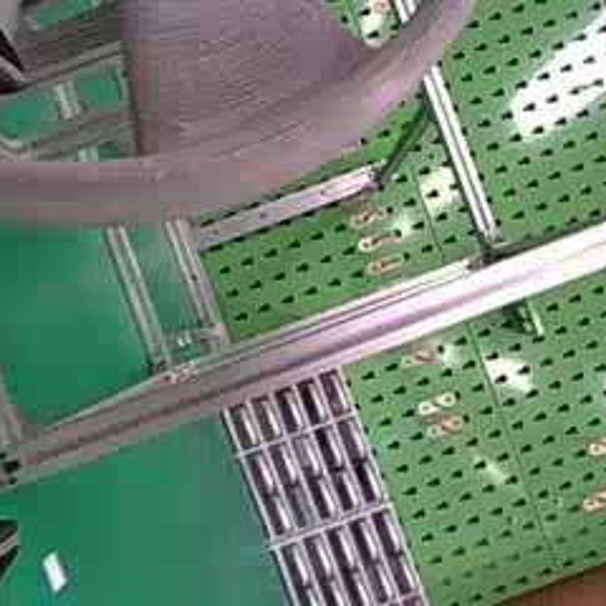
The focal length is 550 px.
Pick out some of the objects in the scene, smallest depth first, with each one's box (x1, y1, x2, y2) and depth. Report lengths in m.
- small white piece: [43, 553, 68, 593], 0.304 m
- small white piece: [351, 207, 386, 230], 1.103 m
- small white piece: [359, 232, 399, 252], 1.103 m
- small white piece: [369, 255, 404, 275], 1.103 m
- green metal pegboard: [202, 179, 442, 341], 1.104 m
- small white piece: [401, 348, 439, 369], 1.104 m
- small white piece: [419, 391, 460, 417], 1.104 m
- small white piece: [427, 417, 465, 437], 1.104 m

